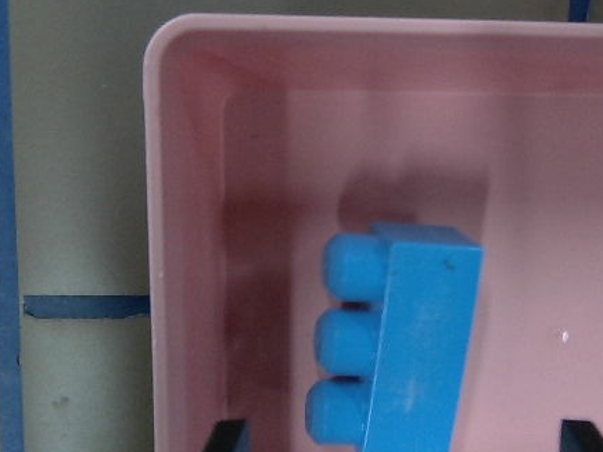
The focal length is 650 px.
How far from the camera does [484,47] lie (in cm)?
19.3

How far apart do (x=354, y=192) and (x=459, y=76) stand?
0.070 meters

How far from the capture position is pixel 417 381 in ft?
0.834

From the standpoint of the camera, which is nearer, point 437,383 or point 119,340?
point 437,383

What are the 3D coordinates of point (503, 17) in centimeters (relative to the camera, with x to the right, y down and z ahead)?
(8.8, -9.1, 27.3)

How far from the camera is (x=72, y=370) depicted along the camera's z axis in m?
0.307

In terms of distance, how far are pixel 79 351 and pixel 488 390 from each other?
0.190 meters

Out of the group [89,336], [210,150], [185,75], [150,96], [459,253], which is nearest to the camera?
[150,96]

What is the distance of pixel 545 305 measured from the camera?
300 mm

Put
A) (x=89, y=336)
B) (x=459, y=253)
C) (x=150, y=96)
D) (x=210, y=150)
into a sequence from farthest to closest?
1. (x=89, y=336)
2. (x=210, y=150)
3. (x=459, y=253)
4. (x=150, y=96)

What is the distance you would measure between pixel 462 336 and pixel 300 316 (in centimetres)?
7.8

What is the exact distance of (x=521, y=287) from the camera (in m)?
0.297

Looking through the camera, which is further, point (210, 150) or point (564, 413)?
point (564, 413)

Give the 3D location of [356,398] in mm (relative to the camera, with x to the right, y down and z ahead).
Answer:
(23, 70, 264)

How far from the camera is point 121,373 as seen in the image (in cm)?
30.7

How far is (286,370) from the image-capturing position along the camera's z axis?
0.994ft

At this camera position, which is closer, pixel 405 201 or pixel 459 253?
pixel 459 253

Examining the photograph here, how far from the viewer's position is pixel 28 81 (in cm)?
27.8

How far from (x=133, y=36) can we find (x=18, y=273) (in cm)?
11.4

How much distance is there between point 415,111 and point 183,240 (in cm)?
11.8

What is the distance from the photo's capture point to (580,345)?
0.998 ft

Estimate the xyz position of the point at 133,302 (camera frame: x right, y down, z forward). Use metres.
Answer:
(-0.074, 0.034, 0.298)

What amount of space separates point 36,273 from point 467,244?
7.30 inches
